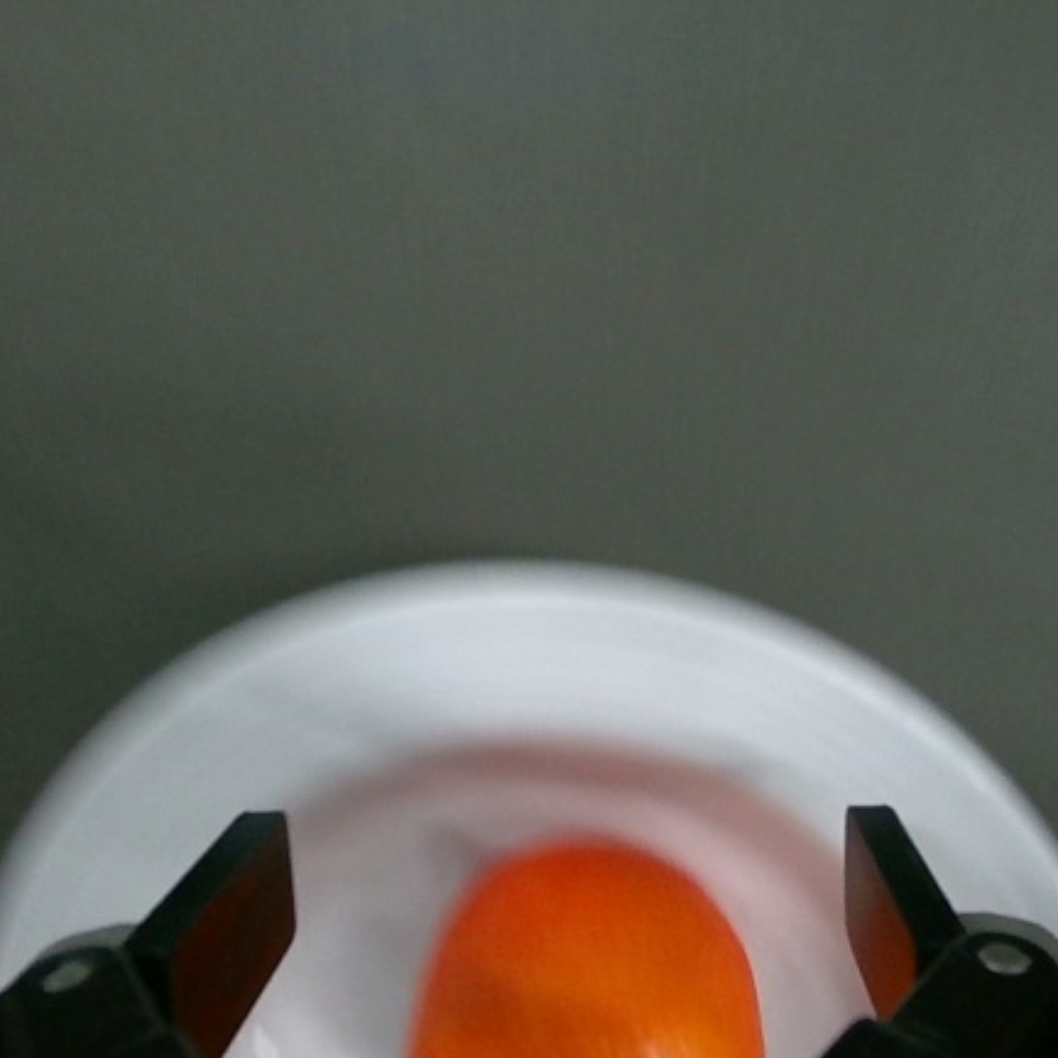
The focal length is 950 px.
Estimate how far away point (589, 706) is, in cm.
17.9
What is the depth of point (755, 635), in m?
0.18
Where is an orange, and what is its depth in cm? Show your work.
Location: (589, 968)
Edges: (432, 964), (748, 964)
Size in pixels = 748 - 432 = 316 px
Real size ≈ 5.9 cm
Depth = focal length · real size / size in pixels = 950 · 5.9 / 316 = 17.7 cm
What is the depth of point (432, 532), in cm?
20.2
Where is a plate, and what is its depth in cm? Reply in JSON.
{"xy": [437, 721], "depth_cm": 18.0}
